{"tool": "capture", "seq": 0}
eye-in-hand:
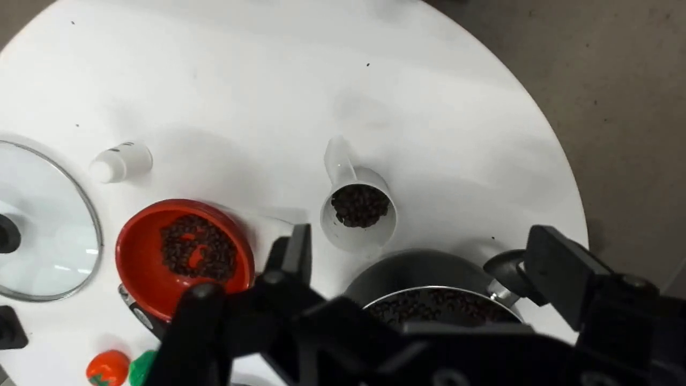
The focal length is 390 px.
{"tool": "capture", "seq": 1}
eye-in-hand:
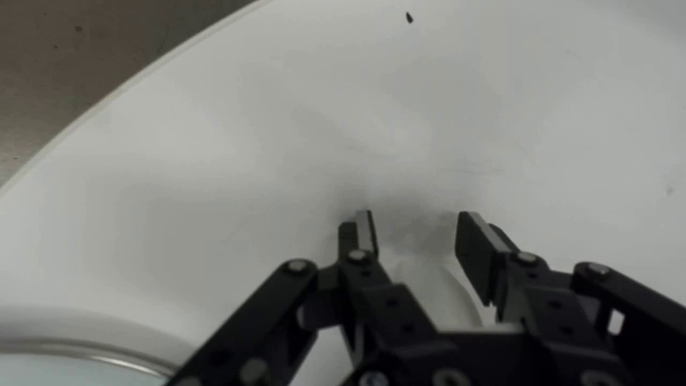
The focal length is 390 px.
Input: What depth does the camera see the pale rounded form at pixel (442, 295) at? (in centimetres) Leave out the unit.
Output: 18.7
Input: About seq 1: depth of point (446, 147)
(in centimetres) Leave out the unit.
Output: 16.9
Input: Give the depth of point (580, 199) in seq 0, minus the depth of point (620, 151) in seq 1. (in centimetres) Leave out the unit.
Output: 30.7
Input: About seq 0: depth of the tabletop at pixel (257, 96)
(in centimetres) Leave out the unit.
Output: 46.6
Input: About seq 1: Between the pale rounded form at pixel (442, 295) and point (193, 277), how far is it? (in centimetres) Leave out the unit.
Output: 11.4
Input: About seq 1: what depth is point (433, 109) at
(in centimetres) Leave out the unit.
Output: 16.4
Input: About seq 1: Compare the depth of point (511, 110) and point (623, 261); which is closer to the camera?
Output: point (511, 110)
